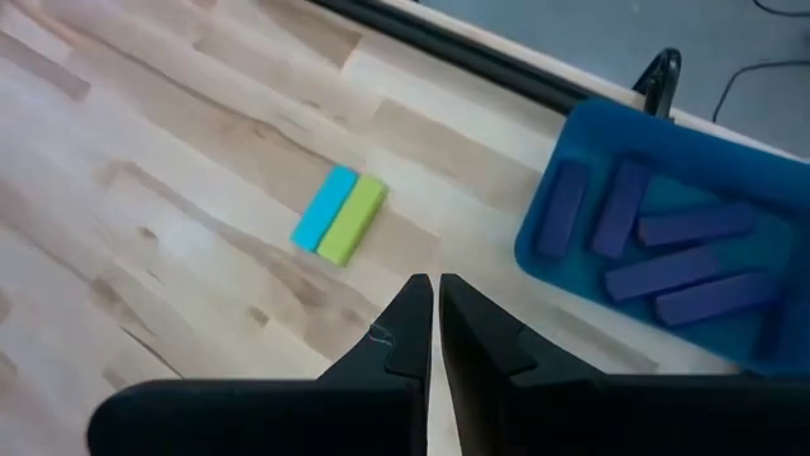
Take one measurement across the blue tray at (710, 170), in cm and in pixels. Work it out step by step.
Actual size ≈ 13.2 cm
Edge pixels: (654, 326), (728, 141)
Size in pixels = √((728 - 654)² + (326 - 141)²) = 199 px
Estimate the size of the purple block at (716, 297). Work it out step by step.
Actual size ≈ 8.0 cm
Edge pixels: (657, 311), (777, 284)
Size in pixels = √((777 - 657)² + (311 - 284)²) = 123 px
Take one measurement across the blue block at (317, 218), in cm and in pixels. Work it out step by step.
Actual size ≈ 7.8 cm
Edge pixels: (300, 247), (348, 168)
Size in pixels = √((348 - 300)² + (247 - 168)²) = 92 px
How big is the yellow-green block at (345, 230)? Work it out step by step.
Actual size ≈ 7.7 cm
Edge pixels: (329, 259), (376, 180)
Size in pixels = √((376 - 329)² + (259 - 180)²) = 92 px
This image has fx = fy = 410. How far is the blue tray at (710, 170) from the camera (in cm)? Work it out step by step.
Depth = focal length · actual size / size in pixels = 410 · 13.2 / 199 = 27.2 cm
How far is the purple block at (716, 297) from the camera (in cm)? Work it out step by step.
Depth = focal length · actual size / size in pixels = 410 · 8.0 / 123 = 26.7 cm
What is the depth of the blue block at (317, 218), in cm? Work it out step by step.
Depth = focal length · actual size / size in pixels = 410 · 7.8 / 92 = 34.8 cm
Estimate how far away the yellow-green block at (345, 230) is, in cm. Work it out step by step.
Depth = focal length · actual size / size in pixels = 410 · 7.7 / 92 = 34.3 cm
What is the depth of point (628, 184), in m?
0.307
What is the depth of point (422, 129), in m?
0.361
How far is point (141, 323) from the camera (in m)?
0.375
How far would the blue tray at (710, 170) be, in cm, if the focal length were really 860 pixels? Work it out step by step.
Depth = focal length · actual size / size in pixels = 860 · 13.2 / 199 = 57.0 cm
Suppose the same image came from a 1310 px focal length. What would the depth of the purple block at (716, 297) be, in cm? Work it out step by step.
Depth = focal length · actual size / size in pixels = 1310 · 8.0 / 123 = 85.2 cm
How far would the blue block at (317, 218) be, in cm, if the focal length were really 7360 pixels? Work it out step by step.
Depth = focal length · actual size / size in pixels = 7360 · 7.8 / 92 = 624.0 cm
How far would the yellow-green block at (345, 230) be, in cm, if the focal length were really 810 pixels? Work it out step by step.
Depth = focal length · actual size / size in pixels = 810 · 7.7 / 92 = 67.8 cm
